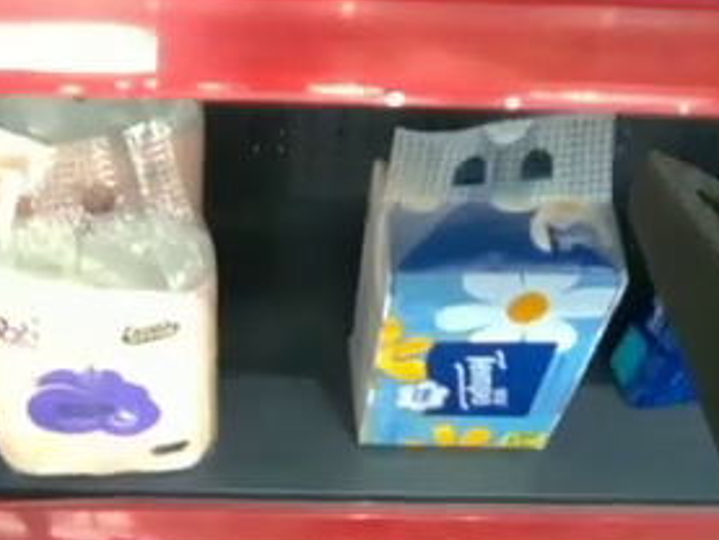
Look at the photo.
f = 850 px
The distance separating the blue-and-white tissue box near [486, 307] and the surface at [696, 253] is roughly 0.372 m.
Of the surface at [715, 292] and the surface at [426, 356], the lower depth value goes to the surface at [715, 292].
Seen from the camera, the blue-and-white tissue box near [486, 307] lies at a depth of 0.488 m.
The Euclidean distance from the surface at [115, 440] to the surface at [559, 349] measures 0.278 m.
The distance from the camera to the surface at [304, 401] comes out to 0.626 m.
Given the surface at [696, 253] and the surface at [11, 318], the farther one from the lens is the surface at [11, 318].
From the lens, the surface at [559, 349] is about 0.524 m away.
